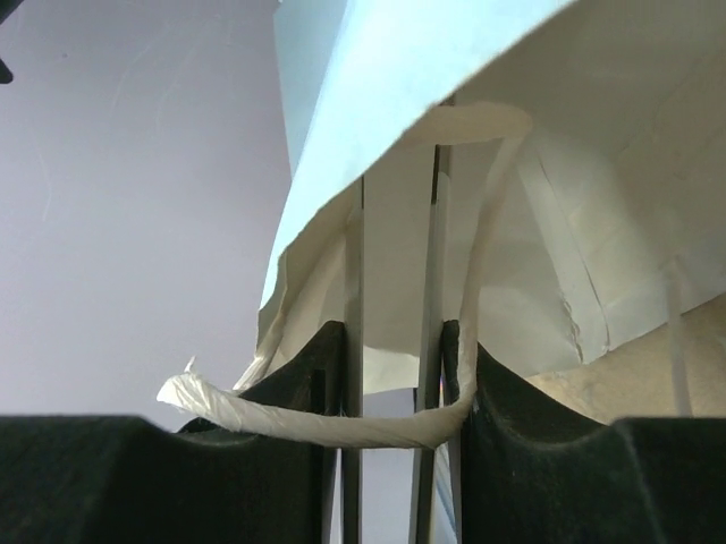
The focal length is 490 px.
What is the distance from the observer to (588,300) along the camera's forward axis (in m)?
0.176

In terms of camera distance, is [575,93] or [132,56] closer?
[575,93]

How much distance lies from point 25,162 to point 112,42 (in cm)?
10.6

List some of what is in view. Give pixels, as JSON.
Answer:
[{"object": "white cord handle", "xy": [363, 428]}]

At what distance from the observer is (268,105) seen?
14.65 inches

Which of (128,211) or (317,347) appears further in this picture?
(128,211)

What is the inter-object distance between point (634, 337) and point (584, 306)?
2.1 cm

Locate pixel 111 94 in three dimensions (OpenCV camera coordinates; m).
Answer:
(-0.173, -0.123, 0.350)

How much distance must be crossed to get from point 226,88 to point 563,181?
0.277m

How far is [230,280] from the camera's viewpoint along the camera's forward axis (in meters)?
0.425

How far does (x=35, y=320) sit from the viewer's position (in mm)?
408

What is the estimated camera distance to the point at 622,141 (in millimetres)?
151

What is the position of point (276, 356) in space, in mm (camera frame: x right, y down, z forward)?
(-26, 26, 151)

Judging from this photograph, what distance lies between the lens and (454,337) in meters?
0.124

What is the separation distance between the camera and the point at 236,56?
35.5 centimetres

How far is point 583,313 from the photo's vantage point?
18.0 centimetres

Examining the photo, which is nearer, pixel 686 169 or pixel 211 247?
pixel 686 169

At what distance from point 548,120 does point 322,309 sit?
9.8 centimetres
